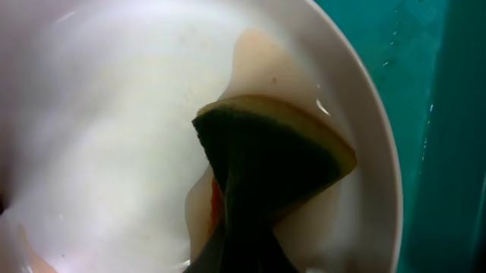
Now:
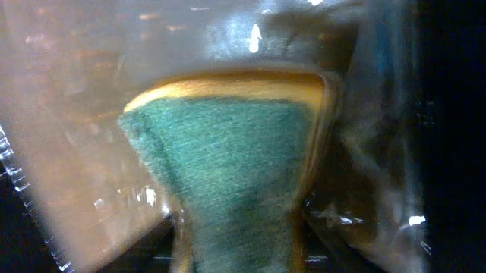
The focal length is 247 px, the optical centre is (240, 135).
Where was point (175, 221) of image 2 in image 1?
moved
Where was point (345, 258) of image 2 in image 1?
on the gripper
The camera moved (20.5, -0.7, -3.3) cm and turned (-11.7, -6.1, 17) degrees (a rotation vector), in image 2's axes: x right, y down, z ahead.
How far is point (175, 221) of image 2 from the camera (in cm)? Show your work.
Match in image 1: it moved, so can't triangulate
Depth by eye ~ 8.8 cm
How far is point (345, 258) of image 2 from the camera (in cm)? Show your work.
Match in image 1: it moves with the camera, so can't triangulate
Depth by eye ~ 6.4 cm
